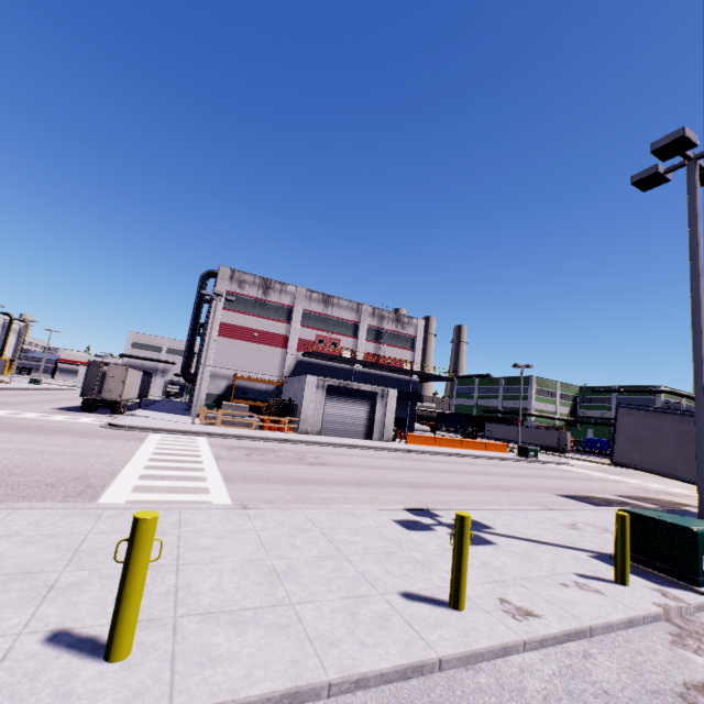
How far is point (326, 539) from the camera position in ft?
21.4

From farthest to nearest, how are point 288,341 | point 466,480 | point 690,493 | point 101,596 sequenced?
point 288,341 > point 690,493 > point 466,480 > point 101,596

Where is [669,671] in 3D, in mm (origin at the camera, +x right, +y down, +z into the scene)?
(3744, 3770, 4152)

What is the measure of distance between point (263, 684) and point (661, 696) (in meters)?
4.16

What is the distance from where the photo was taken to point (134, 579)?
3.17 meters

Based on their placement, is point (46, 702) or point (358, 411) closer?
point (46, 702)

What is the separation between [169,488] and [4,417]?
16594 mm

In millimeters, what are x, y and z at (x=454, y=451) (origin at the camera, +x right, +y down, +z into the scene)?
(9154, 8860, 31328)

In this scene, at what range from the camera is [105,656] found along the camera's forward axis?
307 centimetres

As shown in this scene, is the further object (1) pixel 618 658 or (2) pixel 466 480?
(2) pixel 466 480

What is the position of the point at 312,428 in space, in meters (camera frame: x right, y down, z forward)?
(-3.26, 6.39, 29.41)

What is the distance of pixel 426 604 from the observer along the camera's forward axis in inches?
184

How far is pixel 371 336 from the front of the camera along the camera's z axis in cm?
4191

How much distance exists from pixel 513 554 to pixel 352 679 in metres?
5.00

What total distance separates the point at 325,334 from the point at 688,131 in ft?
108

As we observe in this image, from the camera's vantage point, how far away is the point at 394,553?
20.6ft

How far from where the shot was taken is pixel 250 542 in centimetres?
595

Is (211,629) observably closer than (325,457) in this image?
Yes

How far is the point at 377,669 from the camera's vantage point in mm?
3379

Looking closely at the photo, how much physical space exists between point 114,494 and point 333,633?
7136 millimetres

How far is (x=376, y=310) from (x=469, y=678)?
130ft

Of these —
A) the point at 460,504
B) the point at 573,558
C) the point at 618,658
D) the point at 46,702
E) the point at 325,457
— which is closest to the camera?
the point at 46,702

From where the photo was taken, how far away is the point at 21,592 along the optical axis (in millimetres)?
3855
